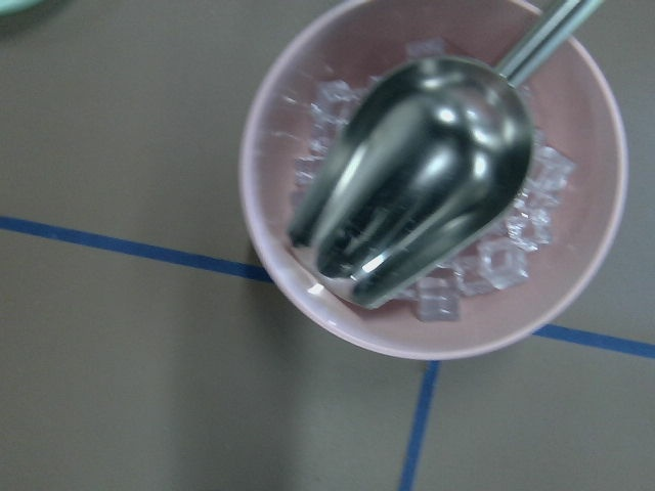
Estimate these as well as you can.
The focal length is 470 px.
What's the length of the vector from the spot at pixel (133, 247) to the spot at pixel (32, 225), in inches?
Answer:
3.1 inches
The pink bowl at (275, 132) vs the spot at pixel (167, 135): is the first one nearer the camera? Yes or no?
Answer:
Yes
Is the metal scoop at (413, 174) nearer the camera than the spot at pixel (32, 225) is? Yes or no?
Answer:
Yes
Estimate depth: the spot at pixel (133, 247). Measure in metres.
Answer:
0.349 metres
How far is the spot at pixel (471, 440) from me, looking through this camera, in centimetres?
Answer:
34.4 centimetres
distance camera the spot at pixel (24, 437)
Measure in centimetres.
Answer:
35.0 centimetres
